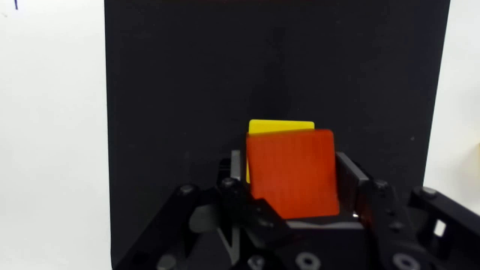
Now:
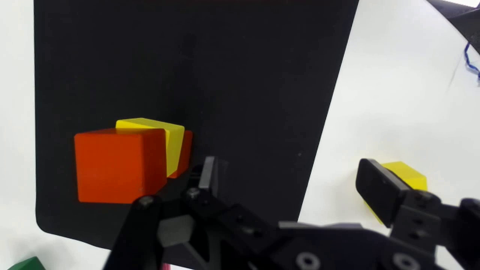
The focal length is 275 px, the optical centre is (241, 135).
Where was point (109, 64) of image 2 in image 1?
[194, 73]
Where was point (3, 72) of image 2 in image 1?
[77, 99]
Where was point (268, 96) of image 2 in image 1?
[371, 81]
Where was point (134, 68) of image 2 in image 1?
[222, 73]
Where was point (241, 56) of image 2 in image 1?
[337, 43]
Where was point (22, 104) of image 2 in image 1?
[98, 131]
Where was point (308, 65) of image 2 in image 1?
[410, 41]
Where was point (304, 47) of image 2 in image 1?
[404, 23]
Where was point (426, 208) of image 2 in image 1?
on the gripper
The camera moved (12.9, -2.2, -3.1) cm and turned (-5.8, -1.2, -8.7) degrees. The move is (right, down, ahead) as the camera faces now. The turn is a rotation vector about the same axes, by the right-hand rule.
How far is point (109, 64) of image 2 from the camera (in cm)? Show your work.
Same point in image 1: (194, 73)
Lens distortion: small
With the camera's turn undone = (194, 73) rotated by (5.8, 1.2, 8.7) degrees = (211, 37)
Shift in x = 211 - 109 = 102 px
Pixels from centre = 211 - 241 = -30 px
Depth = (focal length × move right - pixels from centre × move ahead) / shift = (275 × 12.9 - (-30) × (-3.1)) / 102 = (3547.5 - 93) / 102 = 3454.5 / 102 = 33.9 cm
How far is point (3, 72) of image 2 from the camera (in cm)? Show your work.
Same point in image 1: (77, 99)
Lens distortion: small
With the camera's turn undone = (77, 99) rotated by (5.8, 1.2, 8.7) degrees = (91, 46)
Shift in x = 91 - 3 = 88 px
Pixels from centre = 91 - 241 = -150 px
Depth = (focal length × move right - pixels from centre × move ahead) / shift = (275 × 12.9 - (-150) × (-3.1)) / 88 = (3547.5 - 465) / 88 = 3082.5 / 88 = 35.0 cm
